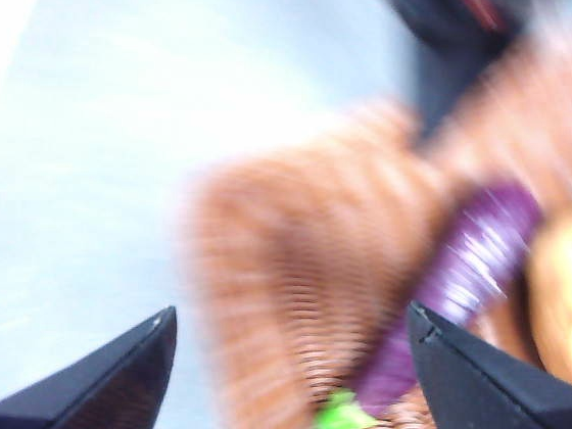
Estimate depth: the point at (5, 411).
6.5 centimetres
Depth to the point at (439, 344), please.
9.4 centimetres
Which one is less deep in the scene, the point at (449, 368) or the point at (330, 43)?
the point at (449, 368)
